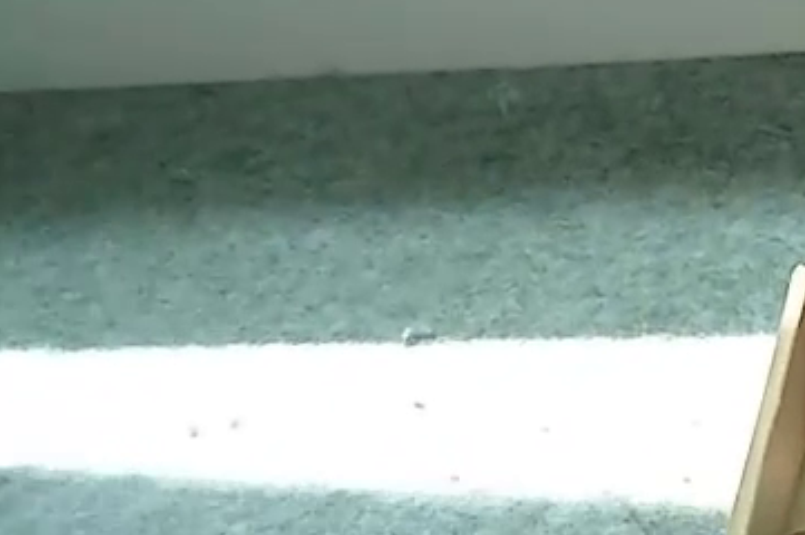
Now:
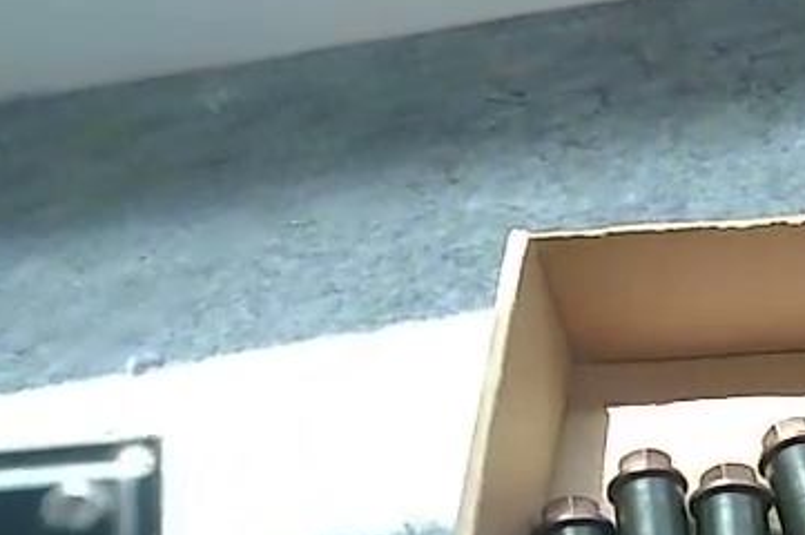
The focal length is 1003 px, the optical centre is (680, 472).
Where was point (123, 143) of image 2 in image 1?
[417, 129]
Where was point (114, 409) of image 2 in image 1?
[388, 374]
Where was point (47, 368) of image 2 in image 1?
[332, 326]
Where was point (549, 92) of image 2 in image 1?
out of view
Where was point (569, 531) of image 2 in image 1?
out of view
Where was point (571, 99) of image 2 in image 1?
out of view
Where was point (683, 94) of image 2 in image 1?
out of view
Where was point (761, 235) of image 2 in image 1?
out of view
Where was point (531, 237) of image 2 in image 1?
out of view
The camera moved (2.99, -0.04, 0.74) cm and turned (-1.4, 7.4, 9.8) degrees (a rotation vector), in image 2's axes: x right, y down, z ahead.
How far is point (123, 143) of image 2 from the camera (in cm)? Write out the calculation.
In image 1: (417, 129)
Lens distortion: small
Without the rotation = (417, 129) rotated by (1.4, -7.4, -9.8) degrees = (209, 148)
Disparity in x = 209 - 123 = 86 px
Pixels from centre = 209 - 680 = -471 px
Depth = (focal length * move right - pixels from centre * move ahead) / disparity = (1003 * 2.99 - (-471) * 0.74) / 86 = (2998.97 - (-348.54)) / 86 = 3347.51 / 86 = 38.9 cm
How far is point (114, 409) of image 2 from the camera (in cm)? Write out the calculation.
In image 1: (388, 374)
Lens distortion: small
Without the rotation = (388, 374) rotated by (1.4, -7.4, -9.8) degrees = (225, 409)
Disparity in x = 225 - 114 = 111 px
Pixels from centre = 225 - 680 = -455 px
Depth = (focal length * move right - pixels from centre * move ahead) / disparity = (1003 * 2.99 - (-455) * 0.74) / 111 = (2998.97 - (-336.7)) / 111 = 3335.67 / 111 = 30.1 cm
